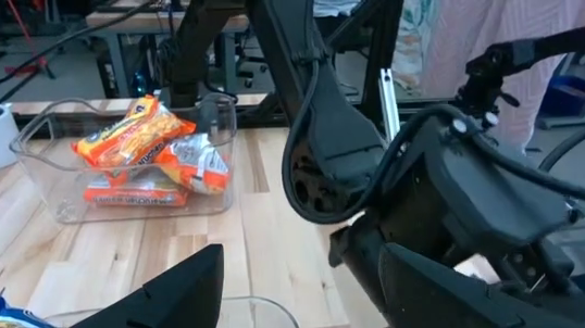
fingertips to the orange packet located at (150, 190) (cm):
38.3
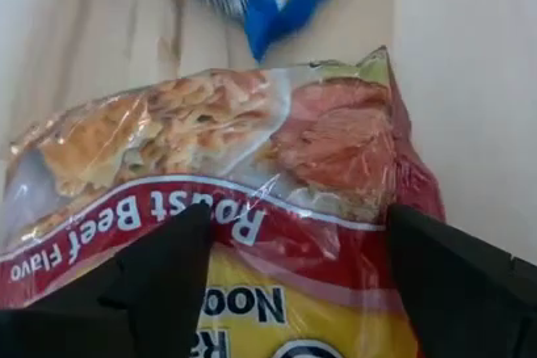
fingertips to the red-and-yellow Maruchan packet (cm):
2.1
